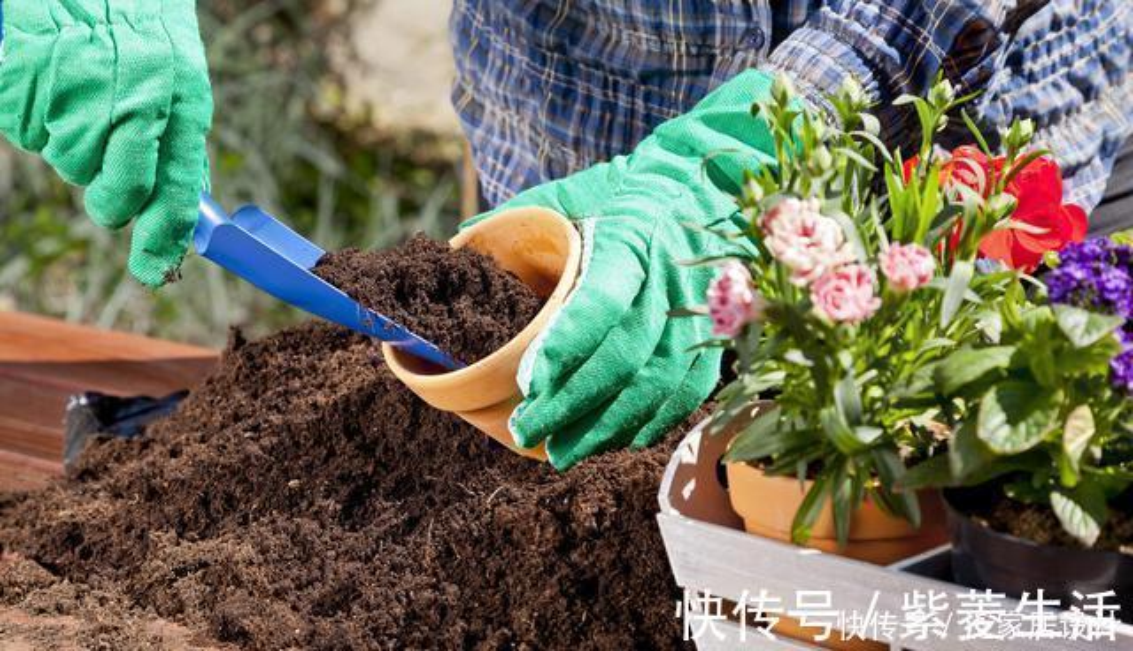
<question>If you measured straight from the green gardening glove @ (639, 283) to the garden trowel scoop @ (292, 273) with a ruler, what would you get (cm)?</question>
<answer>~16.6 cm</answer>
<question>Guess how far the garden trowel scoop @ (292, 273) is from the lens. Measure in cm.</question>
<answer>~103.5 cm</answer>
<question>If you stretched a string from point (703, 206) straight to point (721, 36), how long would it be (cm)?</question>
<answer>~21.6 cm</answer>
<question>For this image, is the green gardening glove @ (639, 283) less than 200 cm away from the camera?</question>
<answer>yes</answer>
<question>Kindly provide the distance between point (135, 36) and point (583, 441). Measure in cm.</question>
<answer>~31.6 cm</answer>
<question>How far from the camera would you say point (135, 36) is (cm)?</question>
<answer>~110.1 cm</answer>
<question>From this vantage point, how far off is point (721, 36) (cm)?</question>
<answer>~123.2 cm</answer>
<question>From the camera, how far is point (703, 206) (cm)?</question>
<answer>~104.5 cm</answer>
